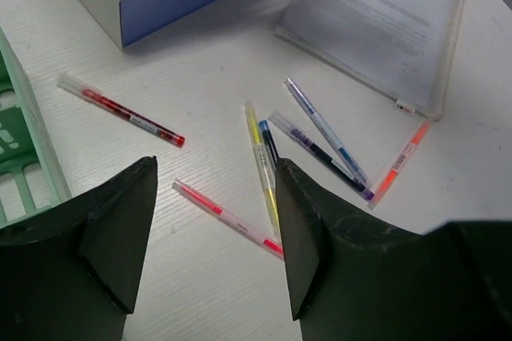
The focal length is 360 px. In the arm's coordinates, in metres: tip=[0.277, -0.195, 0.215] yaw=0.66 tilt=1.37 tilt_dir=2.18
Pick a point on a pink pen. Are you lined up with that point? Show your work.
Pink pen: at (229, 219)
Where the gripper would land, going straight down: (168, 244)
Error right in the image ~ 0.055 m
Error up in the image ~ 0.025 m
Image right, in the arm's axes = (cos(yaw), sin(yaw)) = (cos(0.66), sin(0.66)) = (0.790, 0.613)
Image up, in the arm's axes = (-sin(yaw), cos(yaw)) = (-0.613, 0.790)
Move = error right * image right + error up * image up = 0.055 * (0.790, 0.613) + 0.025 * (-0.613, 0.790) = (0.028, 0.053) m
Goal = tip + move = (0.277, -0.195) + (0.028, 0.053) = (0.305, -0.142) m
Distance to move = sqrt(0.028**2 + 0.053**2) = 0.060 m
Lined up (within 0.02 m)? 0.060 >= 0.02, so no
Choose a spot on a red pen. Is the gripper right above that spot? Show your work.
Red pen: at (67, 83)
Where the gripper would land, going straight down: (168, 244)
Error right in the image ~ -0.113 m
Error up in the image ~ 0.147 m
Image right, in the arm's axes = (cos(yaw), sin(yaw)) = (cos(0.66), sin(0.66)) = (0.790, 0.613)
Image up, in the arm's axes = (-sin(yaw), cos(yaw)) = (-0.613, 0.790)
Move = error right * image right + error up * image up = -0.113 * (0.790, 0.613) + 0.147 * (-0.613, 0.790) = (-0.179, 0.047) m
Goal = tip + move = (0.277, -0.195) + (-0.179, 0.047) = (0.098, -0.148) m
Distance to move = sqrt((-0.179)**2 + 0.047**2) = 0.185 m
Lined up (within 0.02 m)? 0.185 >= 0.02, so no
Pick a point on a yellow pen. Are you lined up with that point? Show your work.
Yellow pen: at (266, 176)
Where the gripper would land, going straight down: (168, 244)
Error right in the image ~ 0.093 m
Error up in the image ~ 0.069 m
Image right, in the arm's axes = (cos(yaw), sin(yaw)) = (cos(0.66), sin(0.66)) = (0.790, 0.613)
Image up, in the arm's axes = (-sin(yaw), cos(yaw)) = (-0.613, 0.790)
Move = error right * image right + error up * image up = 0.093 * (0.790, 0.613) + 0.069 * (-0.613, 0.790) = (0.031, 0.112) m
Goal = tip + move = (0.277, -0.195) + (0.031, 0.112) = (0.308, -0.083) m
Distance to move = sqrt(0.031**2 + 0.112**2) = 0.116 m
Lined up (within 0.02 m)? 0.116 >= 0.02, so no
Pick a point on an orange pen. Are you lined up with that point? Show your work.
Orange pen: at (422, 131)
Where the gripper would land, going straight down: (168, 244)
Error right in the image ~ 0.296 m
Error up in the image ~ 0.143 m
Image right, in the arm's axes = (cos(yaw), sin(yaw)) = (cos(0.66), sin(0.66)) = (0.790, 0.613)
Image up, in the arm's axes = (-sin(yaw), cos(yaw)) = (-0.613, 0.790)
Move = error right * image right + error up * image up = 0.296 * (0.790, 0.613) + 0.143 * (-0.613, 0.790) = (0.146, 0.294) m
Goal = tip + move = (0.277, -0.195) + (0.146, 0.294) = (0.423, 0.099) m
Distance to move = sqrt(0.146**2 + 0.294**2) = 0.328 m
Lined up (within 0.02 m)? 0.328 >= 0.02, so no
